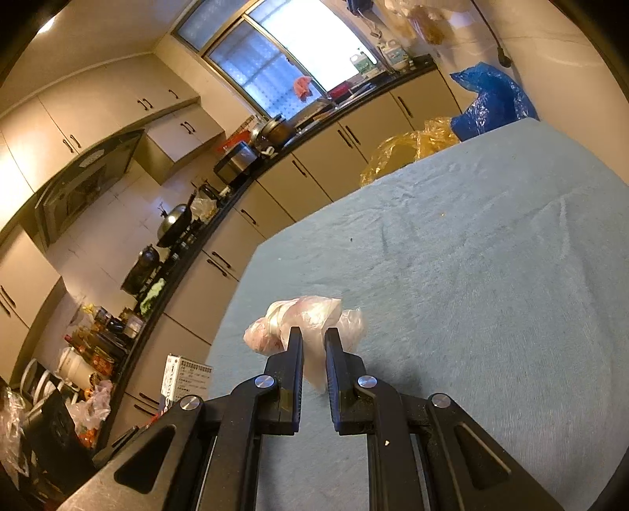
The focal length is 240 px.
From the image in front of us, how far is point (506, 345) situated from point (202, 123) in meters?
2.30

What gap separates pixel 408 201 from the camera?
1.056 ft

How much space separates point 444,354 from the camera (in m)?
0.16

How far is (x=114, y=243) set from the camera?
1.16 m

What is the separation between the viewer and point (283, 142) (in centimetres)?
167.8

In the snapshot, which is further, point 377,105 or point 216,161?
point 216,161

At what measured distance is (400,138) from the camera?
0.78m

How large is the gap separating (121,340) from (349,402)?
114.7 cm

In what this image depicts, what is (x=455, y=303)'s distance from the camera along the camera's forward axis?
183 millimetres

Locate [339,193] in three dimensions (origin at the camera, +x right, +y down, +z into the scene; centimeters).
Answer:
(20.1, -53.2, 158.1)

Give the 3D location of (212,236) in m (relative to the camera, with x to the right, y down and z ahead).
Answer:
(-0.521, -0.186, 1.199)

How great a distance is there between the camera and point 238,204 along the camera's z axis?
55.94 inches

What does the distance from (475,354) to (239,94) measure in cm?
233.9

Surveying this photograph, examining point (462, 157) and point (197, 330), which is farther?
point (197, 330)

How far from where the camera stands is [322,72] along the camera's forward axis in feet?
4.77

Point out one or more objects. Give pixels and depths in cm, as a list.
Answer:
- bag (303, 318): 13.9 cm
- box (185, 379): 16.5 cm

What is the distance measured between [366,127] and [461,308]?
135.6 centimetres
